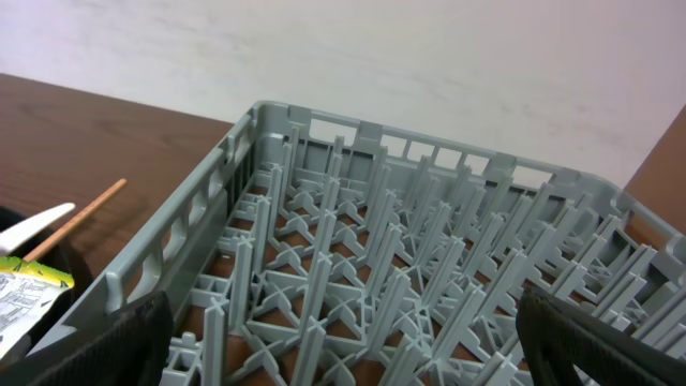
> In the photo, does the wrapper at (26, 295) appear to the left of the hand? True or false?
True
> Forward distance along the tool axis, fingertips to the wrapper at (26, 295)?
0.101 metres
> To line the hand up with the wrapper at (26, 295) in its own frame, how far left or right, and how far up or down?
0.202 metres to the left and 0.082 metres down
